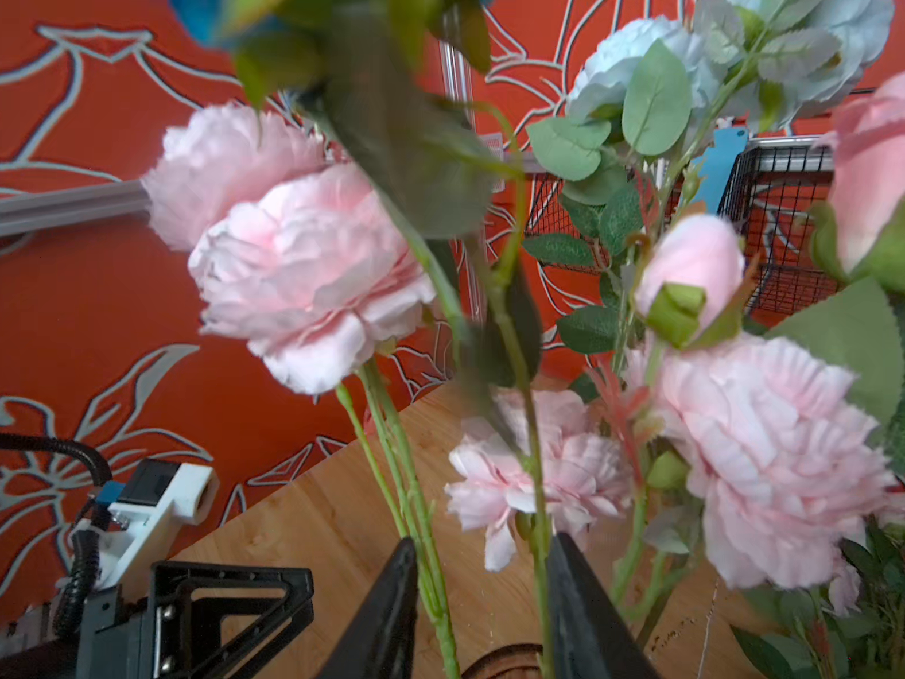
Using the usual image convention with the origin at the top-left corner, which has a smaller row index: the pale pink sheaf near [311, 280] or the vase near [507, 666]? the pale pink sheaf
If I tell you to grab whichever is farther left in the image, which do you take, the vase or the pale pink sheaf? the pale pink sheaf
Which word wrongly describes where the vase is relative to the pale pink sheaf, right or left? left
